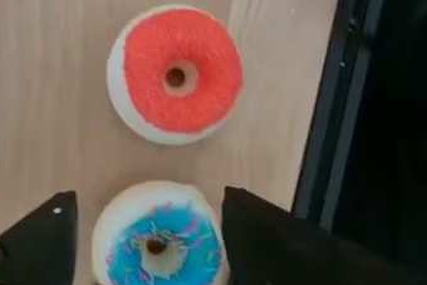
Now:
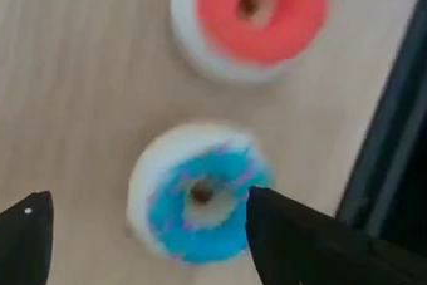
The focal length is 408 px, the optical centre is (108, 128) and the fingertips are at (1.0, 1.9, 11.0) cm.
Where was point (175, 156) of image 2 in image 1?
[128, 216]
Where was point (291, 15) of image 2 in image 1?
[212, 86]
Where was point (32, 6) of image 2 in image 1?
out of view
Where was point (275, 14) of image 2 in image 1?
[198, 86]
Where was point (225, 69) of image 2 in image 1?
[162, 136]
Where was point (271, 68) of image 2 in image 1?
[202, 130]
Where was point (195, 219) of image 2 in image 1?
[151, 270]
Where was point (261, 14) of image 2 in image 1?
[187, 86]
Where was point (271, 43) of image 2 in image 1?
[199, 110]
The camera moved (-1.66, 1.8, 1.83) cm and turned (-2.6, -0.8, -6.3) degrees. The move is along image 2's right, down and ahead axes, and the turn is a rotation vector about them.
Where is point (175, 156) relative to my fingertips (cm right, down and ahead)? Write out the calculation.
Match in image 1: (128, 216)
Lens distortion: small
With the camera's turn undone = (128, 216) rotated by (2.6, 0.8, 6.3) degrees = (125, 199)
Parallax in x = 125 − 175 = -50 px
Pixels from centre = 125 − 108 = 17 px
Depth = (focal length × move right − pixels from centre × move ahead) ÷ parallax = (408 × (-1.66) − 17 × 1.83) ÷ (-50) = (-677.28 − 31.11) ÷ (-50) = -708.39 ÷ (-50) = 14.2 cm
Right of the camera = (x − centre x) × depth ÷ focal length = (175 − 108) × 14.2 ÷ 408 = 2.3 cm
Down from the camera = (y − centre y) × depth ÷ focal length = (156 − 128) × 14.2 ÷ 408 = 1.0 cm
From the fingertips = (right, down, depth) − fingertips = (2.3, 1.0, 14.2) − (1.0, 1.9, 11.0) = (1.3, -0.9, 3.2) cm
Between the fingers? no
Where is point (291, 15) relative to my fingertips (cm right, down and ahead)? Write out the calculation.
Match in image 1: (212, 86)
Lens distortion: small
With the camera's turn undone = (212, 86) rotated by (2.6, 0.8, 6.3) degrees = (224, 79)
Parallax in x = 224 − 291 = -67 px
Pixels from centre = 224 − 108 = 116 px
Depth = (focal length × move right − pixels from centre × move ahead) ÷ parallax = (408 × (-1.66) − 116 × 1.83) ÷ (-67) = (-677.28 − 212.28) ÷ (-67) = -889.56 ÷ (-67) = 13.3 cm
Right of the camera = (x − centre x) × depth ÷ focal length = (291 − 108) × 13.3 ÷ 408 = 6.0 cm
Down from the camera = (y − centre y) × depth ÷ focal length = (15 − 128) × 13.3 ÷ 408 = -3.7 cm
From the fingertips = (right, down, depth) − fingertips = (6.0, -3.7, 13.3) − (1.0, 1.9, 11.0) = (5.0, -5.6, 2.3) cm
Between the fingers? no
